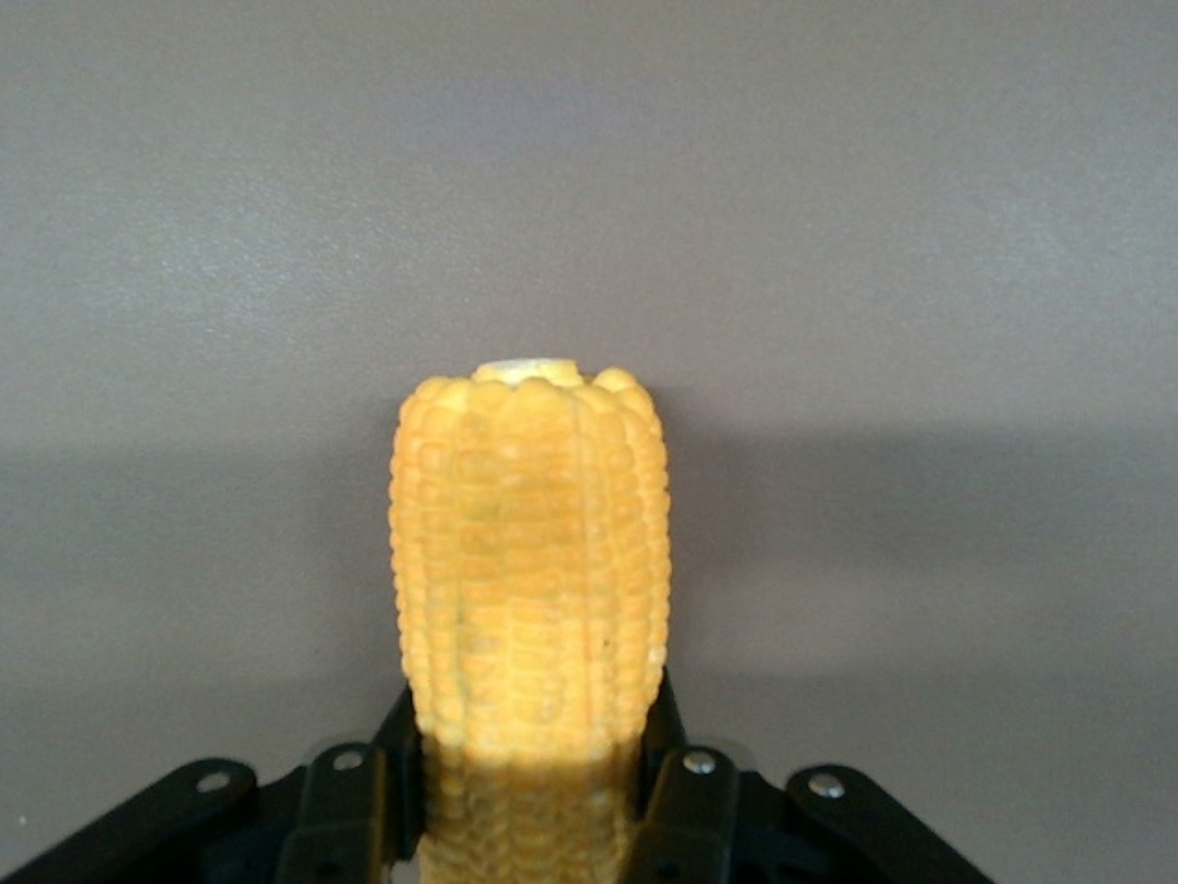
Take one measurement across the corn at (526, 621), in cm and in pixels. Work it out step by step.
Physical span ≈ 4.7 cm
Endpoints: (398, 621), (667, 621)
Apparent span = 667 − 398 = 269 px
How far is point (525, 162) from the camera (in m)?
0.147
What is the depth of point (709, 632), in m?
0.158
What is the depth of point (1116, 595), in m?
0.156
